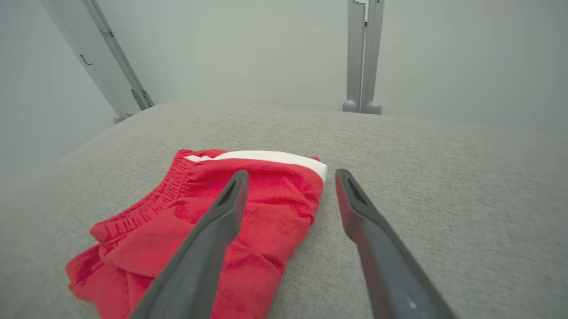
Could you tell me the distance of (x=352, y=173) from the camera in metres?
0.217

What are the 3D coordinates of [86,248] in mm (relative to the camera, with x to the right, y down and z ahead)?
(-188, 86, 202)

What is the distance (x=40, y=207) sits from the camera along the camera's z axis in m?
0.268

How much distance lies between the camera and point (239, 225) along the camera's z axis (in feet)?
0.287

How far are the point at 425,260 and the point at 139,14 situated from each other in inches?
40.82

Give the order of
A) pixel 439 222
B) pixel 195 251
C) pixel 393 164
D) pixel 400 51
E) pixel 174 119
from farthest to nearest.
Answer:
1. pixel 400 51
2. pixel 174 119
3. pixel 393 164
4. pixel 439 222
5. pixel 195 251

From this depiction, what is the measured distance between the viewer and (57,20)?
0.596 meters

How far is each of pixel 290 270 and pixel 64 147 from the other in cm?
88.9

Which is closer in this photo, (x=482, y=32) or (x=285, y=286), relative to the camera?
(x=285, y=286)

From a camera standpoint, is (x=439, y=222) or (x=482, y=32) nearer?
(x=439, y=222)

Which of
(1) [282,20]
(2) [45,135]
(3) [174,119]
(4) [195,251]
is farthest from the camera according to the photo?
(2) [45,135]

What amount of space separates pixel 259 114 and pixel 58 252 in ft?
0.966

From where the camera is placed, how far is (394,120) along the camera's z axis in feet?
0.988

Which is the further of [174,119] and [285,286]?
[174,119]

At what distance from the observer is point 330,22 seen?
518 millimetres

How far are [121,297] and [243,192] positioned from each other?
12.3 cm

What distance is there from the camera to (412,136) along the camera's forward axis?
0.844ft

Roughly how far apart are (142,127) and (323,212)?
36.9 centimetres

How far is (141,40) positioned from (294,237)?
102.1 centimetres

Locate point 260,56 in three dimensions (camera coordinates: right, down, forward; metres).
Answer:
(-0.068, -0.306, 0.657)

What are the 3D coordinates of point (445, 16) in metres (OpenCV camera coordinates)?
(0.321, -0.281, 0.418)

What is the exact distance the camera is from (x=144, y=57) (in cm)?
89.1

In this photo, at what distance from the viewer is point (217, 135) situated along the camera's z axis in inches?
12.54
